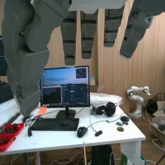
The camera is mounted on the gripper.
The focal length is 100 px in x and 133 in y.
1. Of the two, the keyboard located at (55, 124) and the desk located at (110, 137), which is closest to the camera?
desk
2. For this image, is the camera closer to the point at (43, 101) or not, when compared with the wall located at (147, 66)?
yes
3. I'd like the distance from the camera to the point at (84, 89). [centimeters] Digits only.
103.5
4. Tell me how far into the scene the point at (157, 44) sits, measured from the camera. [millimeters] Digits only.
2610
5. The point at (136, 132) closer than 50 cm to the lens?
no
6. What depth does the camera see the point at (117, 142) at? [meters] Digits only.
0.727
